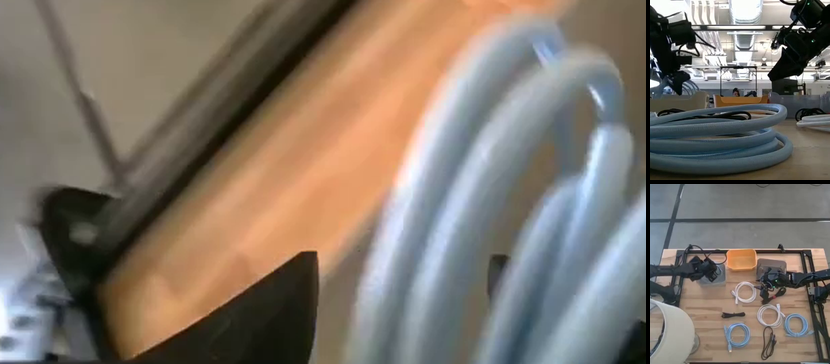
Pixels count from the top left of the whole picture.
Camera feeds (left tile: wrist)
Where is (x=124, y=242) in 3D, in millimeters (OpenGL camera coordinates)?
(-131, -41, -302)

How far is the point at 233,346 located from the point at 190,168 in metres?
0.242

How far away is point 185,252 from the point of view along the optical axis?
0.279 metres

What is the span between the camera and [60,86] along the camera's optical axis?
7.004 ft

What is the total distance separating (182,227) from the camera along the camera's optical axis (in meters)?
0.287

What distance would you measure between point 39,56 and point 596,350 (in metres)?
2.738

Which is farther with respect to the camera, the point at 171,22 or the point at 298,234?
the point at 171,22

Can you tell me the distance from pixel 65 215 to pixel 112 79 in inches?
74.24

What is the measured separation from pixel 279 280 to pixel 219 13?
1827mm

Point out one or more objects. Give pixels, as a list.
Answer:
- light-blue cable (545, 249)

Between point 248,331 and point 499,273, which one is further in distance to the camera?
point 499,273

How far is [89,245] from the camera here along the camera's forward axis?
30.2 cm

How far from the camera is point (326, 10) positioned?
0.886 feet

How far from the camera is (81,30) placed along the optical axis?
2.240 metres

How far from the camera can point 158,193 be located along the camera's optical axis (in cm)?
29.6

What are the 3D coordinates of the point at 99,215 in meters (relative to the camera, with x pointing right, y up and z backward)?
(-0.152, -0.023, -0.313)

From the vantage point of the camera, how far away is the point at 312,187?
0.806 feet

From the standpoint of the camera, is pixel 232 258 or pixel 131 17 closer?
pixel 232 258
